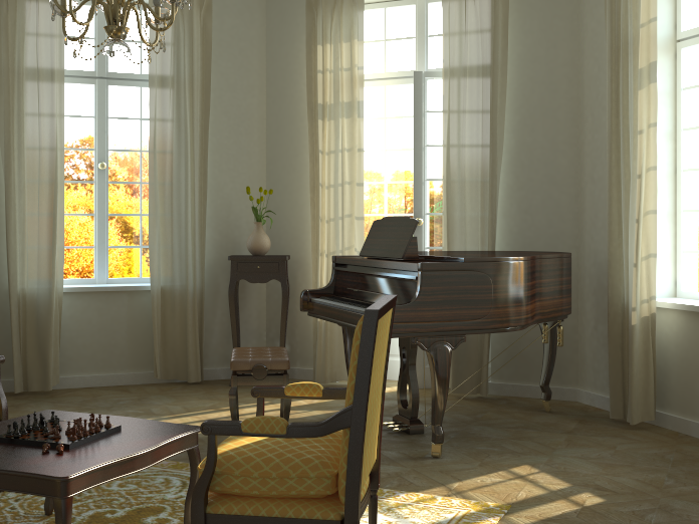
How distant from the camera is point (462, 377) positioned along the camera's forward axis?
7.21 meters

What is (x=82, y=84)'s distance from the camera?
25.6ft

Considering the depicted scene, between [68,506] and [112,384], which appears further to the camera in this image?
[112,384]

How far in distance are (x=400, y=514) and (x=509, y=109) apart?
396cm

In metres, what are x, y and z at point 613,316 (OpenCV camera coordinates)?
(1.85, 0.38, 6.30)

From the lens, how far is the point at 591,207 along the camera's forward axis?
270 inches

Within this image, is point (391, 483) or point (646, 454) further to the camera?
point (646, 454)

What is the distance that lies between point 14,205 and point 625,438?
4.97 meters

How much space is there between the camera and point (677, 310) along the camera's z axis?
6018 millimetres

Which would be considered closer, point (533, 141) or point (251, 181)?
point (533, 141)

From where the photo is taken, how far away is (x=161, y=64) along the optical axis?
24.9ft

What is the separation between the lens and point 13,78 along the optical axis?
7.17 metres

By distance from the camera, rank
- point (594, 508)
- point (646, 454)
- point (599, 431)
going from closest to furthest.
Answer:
point (594, 508) → point (646, 454) → point (599, 431)

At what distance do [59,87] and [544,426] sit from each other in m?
4.66

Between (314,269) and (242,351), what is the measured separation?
83.9 inches

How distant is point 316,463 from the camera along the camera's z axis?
3076 mm

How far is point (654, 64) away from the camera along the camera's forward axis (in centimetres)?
592

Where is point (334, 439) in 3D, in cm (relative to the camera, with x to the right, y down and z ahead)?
(-6, 67, 337)

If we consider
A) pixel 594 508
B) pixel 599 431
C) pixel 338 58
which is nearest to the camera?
pixel 594 508

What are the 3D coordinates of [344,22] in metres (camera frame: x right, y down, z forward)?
(-0.04, -2.05, 7.56)

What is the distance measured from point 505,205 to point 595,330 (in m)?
1.22

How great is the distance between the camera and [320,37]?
765cm

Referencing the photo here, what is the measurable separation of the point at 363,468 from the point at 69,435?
1.28m
